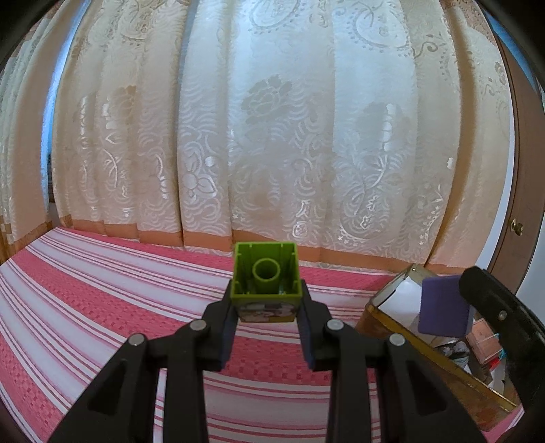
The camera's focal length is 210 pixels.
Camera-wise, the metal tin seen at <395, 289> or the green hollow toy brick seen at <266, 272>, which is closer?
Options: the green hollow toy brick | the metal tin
the green hollow toy brick
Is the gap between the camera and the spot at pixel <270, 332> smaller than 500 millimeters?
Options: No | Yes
Yes
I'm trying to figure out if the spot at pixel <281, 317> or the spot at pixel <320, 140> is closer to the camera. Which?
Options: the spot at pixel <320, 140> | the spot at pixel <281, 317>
the spot at pixel <281, 317>
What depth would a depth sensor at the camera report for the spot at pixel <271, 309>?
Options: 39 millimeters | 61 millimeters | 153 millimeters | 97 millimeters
97 millimeters
